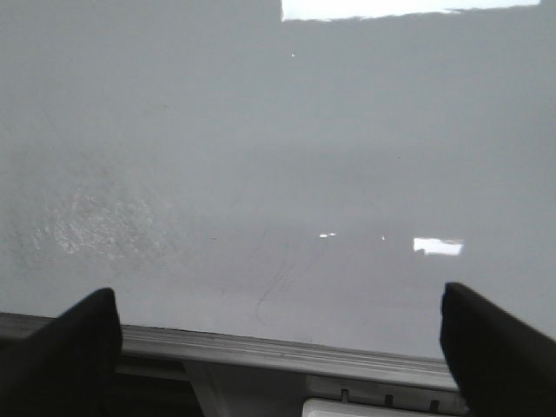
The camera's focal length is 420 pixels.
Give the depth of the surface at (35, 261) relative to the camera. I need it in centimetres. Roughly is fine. 34 centimetres.
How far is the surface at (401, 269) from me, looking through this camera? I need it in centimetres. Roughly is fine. 28 centimetres.
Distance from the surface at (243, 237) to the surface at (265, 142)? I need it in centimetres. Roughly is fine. 7 centimetres.
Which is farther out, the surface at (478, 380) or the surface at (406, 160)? The surface at (406, 160).
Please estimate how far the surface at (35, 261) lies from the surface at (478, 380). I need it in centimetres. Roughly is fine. 34 centimetres.
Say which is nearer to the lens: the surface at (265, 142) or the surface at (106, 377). The surface at (106, 377).
